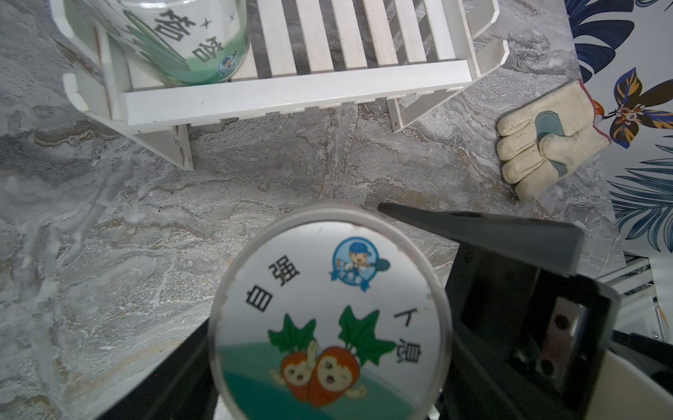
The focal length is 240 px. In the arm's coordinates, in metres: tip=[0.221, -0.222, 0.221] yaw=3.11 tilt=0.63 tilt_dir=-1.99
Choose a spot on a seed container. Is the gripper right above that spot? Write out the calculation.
Seed container: pixel (329, 312)
Where the gripper would land: (331, 330)
Error right in the image ~ -0.006 m
Error up in the image ~ 0.013 m
Image right, in the arm's axes = (cos(yaw), sin(yaw)) = (cos(3.11), sin(3.11)) = (-1.000, 0.032)
Image up, in the arm's axes = (-sin(yaw), cos(yaw)) = (-0.032, -1.000)
Move = error right * image right + error up * image up = -0.006 * (-1.000, 0.032) + 0.013 * (-0.032, -1.000) = (0.006, -0.013) m
Goal = tip + move = (0.221, -0.222) + (0.006, -0.013) = (0.227, -0.235) m
Length of the move = sqrt(0.006**2 + (-0.013)**2) = 0.014 m
Lined up (within 0.02 m)? 0.014 < 0.02, so yes
